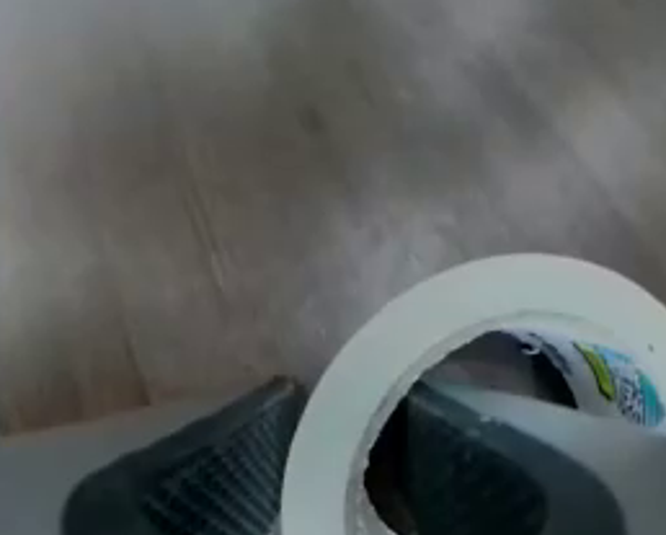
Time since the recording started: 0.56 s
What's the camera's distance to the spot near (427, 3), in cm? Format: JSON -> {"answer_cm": 17.6}
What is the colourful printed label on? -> The inside of the tape roll
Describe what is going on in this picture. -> A gripper with two dark, ridged fingers is at a roll of pale tape, with one finger inside the ring and the other outside it. Behind them is a blurry, greyish-brown surface that looks like wood.
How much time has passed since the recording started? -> 0.56 s
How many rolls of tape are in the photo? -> There is one roll of tape.
